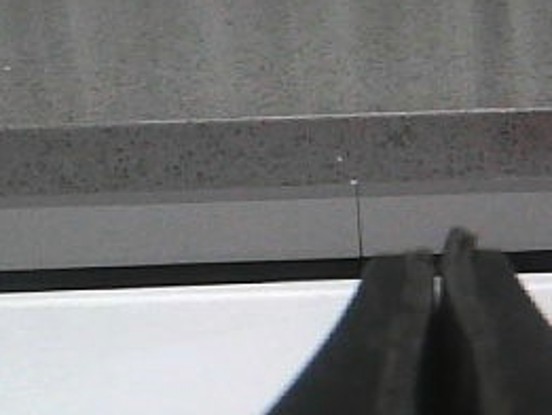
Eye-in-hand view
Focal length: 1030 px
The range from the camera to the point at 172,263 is 61.5 centimetres.
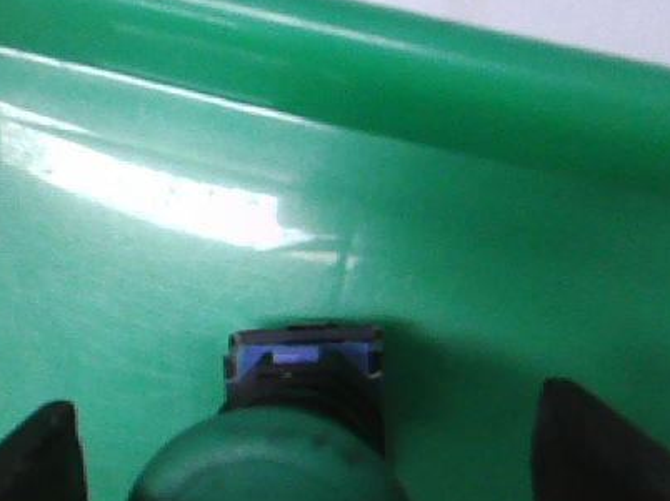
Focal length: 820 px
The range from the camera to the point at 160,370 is 18.0 centimetres.
